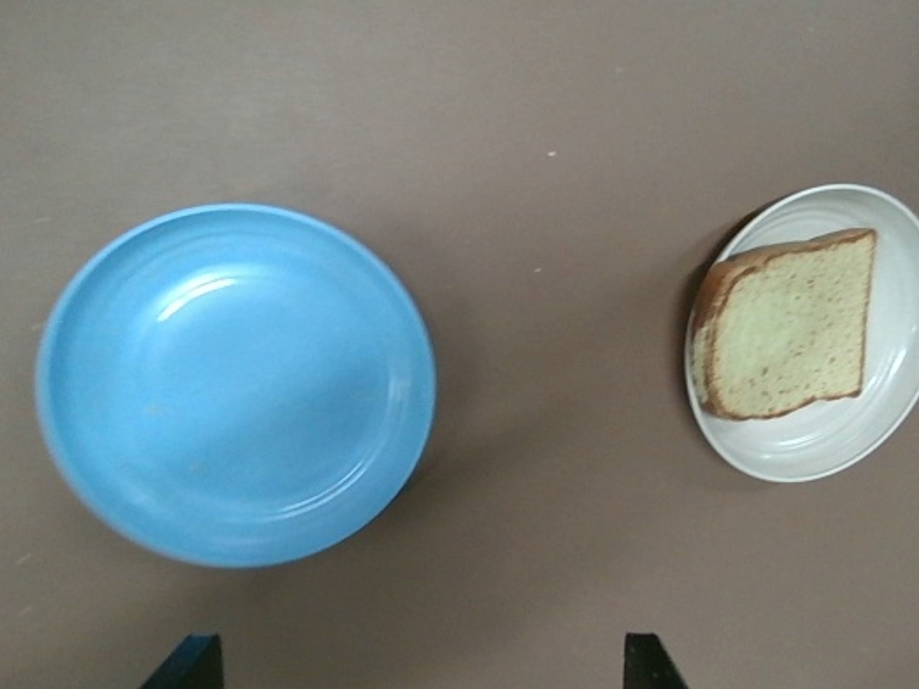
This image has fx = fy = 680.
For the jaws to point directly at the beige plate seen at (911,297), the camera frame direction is up.
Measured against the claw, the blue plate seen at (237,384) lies left.
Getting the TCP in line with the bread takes 0.211 meters to the right and 0.082 meters up.
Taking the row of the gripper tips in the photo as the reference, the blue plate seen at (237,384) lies above it.
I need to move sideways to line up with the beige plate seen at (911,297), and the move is 0.309 meters to the right.
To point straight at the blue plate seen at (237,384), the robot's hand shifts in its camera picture up.
